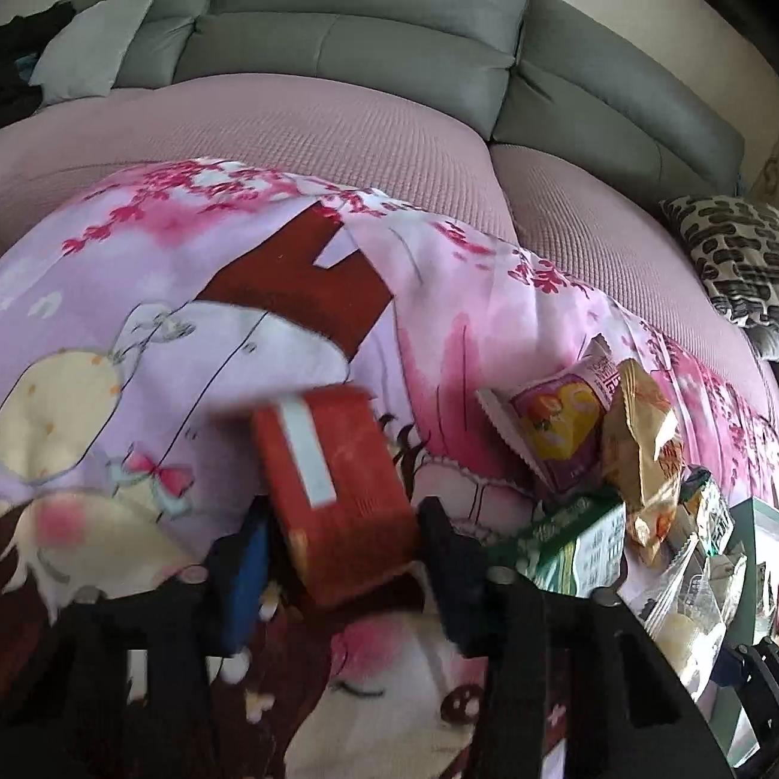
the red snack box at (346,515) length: 6.7 cm.
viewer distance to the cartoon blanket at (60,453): 10.8 cm.
